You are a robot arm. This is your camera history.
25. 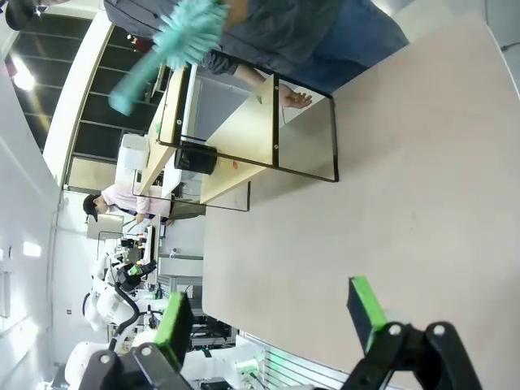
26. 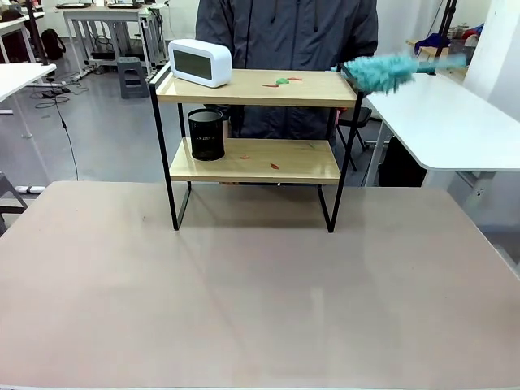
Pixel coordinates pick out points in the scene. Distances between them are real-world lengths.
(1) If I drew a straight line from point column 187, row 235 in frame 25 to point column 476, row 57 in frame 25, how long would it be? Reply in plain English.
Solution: Just about 285 cm.
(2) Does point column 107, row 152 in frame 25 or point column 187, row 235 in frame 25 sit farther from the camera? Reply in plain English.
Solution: I'd go with point column 107, row 152 in frame 25.
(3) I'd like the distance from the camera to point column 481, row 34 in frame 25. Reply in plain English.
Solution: I'd say 31 cm.
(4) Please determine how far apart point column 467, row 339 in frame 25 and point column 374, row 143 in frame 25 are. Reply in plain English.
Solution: That's roughly 40 cm.
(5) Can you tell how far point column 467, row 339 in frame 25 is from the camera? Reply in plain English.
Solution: Approximately 30 cm.
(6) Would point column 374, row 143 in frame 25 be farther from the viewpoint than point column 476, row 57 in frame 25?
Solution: yes
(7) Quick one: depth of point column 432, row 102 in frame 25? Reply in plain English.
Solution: The depth is 42 cm.
